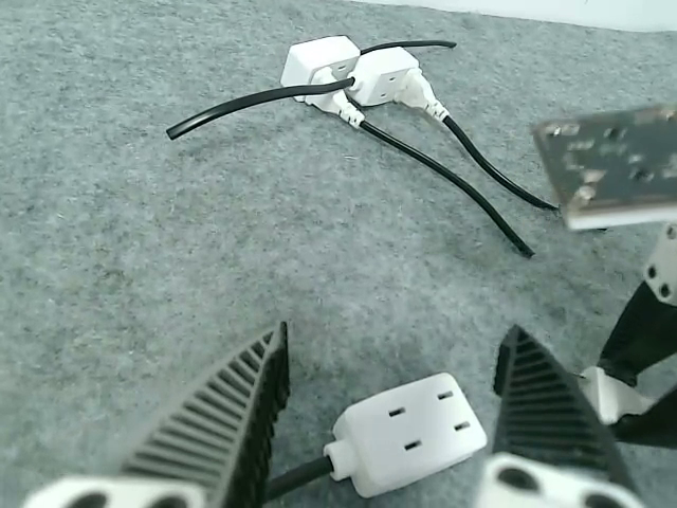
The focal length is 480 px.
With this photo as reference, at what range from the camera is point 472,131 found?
0.339 meters

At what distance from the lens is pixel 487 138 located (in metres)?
0.338

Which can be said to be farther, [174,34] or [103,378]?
[174,34]

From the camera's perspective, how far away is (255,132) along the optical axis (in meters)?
0.277

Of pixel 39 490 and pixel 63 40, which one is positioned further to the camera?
pixel 63 40

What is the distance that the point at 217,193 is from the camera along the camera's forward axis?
0.240 meters

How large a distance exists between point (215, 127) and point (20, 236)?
0.380 feet

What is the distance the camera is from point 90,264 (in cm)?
19.8

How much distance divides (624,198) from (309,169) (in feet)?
0.584

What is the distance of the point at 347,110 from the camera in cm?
29.1

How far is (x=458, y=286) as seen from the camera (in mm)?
242

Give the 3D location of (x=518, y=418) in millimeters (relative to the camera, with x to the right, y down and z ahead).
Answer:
(36, 32, 94)

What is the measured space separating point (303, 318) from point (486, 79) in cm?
28.8

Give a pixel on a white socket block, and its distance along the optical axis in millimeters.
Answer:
(407, 432), 167 millimeters

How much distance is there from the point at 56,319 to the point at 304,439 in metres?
0.103

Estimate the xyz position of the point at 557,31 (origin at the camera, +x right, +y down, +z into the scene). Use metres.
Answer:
(0.236, -0.238, 0.509)

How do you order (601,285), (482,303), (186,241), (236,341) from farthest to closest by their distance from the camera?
(601,285) > (482,303) > (186,241) > (236,341)

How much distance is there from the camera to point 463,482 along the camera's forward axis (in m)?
0.182
